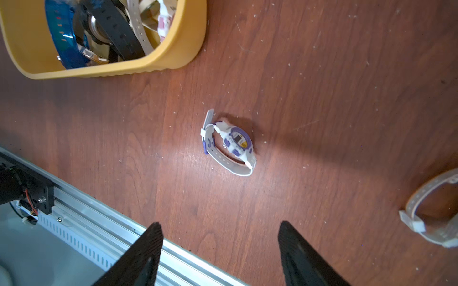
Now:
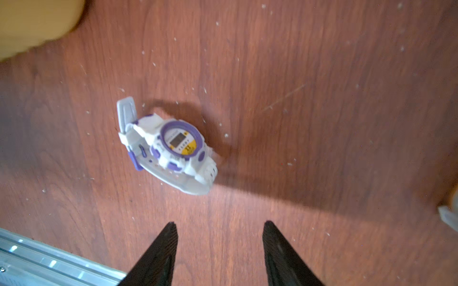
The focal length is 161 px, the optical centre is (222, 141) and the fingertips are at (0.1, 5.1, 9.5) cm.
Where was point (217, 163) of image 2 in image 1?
[256, 159]
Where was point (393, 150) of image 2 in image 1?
[371, 168]
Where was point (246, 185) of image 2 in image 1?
[272, 177]
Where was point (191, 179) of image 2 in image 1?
[240, 164]
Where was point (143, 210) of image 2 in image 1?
[192, 186]
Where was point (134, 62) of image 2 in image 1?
[215, 88]
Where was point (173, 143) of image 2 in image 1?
[235, 139]
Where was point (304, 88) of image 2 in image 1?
[319, 121]
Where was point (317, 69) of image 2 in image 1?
[327, 112]
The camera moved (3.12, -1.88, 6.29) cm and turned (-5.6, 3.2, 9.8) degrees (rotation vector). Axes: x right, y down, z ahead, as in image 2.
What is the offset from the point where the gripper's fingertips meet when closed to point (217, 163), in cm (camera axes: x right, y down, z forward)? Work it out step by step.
In image 1: (256, 159)
Lens distortion: small
Without the rotation = (256, 159) rotated by (5.6, -3.2, -9.8) degrees = (248, 138)
Parallax in x = 248 - 217 = 31 px
Pixels from centre = 248 - 222 = 26 px
Depth = (focal length * move right - pixels from centre * move ahead) / parallax = (161 * 3.12 - 26 * 6.29) / 31 = (502.32 - 163.54) / 31 = 338.78 / 31 = 10.9 cm
Right of the camera = (x - centre x) * depth / focal length = (217 - 222) * 10.9 / 161 = -0.3 cm
Down from the camera = (y - centre y) * depth / focal length = (163 - 141) * 10.9 / 161 = 1.5 cm
Offset = (right, down, depth) - fingertips = (-0.3, 1.5, 10.9) - (0.1, 5.1, 9.5) = (-0.4, -3.6, 1.4) cm
Between the fingers? no
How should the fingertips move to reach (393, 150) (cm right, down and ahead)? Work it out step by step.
In image 1: (371, 168)
Lens distortion: small
Without the rotation = (371, 168) rotated by (5.6, -3.2, -9.8) degrees = (356, 128)
Parallax in x = 356 - 393 = -37 px
Pixels from centre = 356 - 222 = 134 px
Depth = (focal length * move right - pixels from centre * move ahead) / parallax = (161 * 3.12 - 134 * 6.29) / (-37) = (502.32 - 842.86) / (-37) = -340.54 / (-37) = 9.2 cm
Right of the camera = (x - centre x) * depth / focal length = (393 - 222) * 9.2 / 161 = 9.8 cm
Down from the camera = (y - centre y) * depth / focal length = (150 - 141) * 9.2 / 161 = 0.5 cm
Offset = (right, down, depth) - fingertips = (9.8, 0.5, 9.2) - (0.1, 5.1, 9.5) = (9.7, -4.6, -0.3) cm
Between the fingers? no
